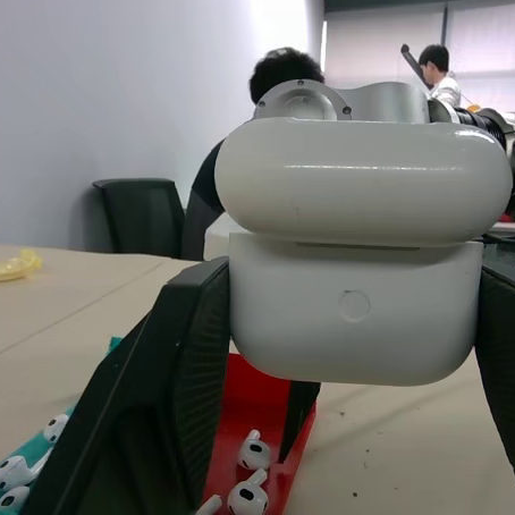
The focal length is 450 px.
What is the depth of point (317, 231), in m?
0.081
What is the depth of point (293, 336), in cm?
8.7
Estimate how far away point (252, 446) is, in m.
0.241
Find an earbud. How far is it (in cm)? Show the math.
Location: (253, 458)
Edge pixels: (239, 450), (269, 450)
Apparent size = 269 - 239 = 30 px
Physical size ≈ 1.6 cm
Distance = focal length × physical size / apparent size = 450 × 1.6 / 30 = 24.0 cm
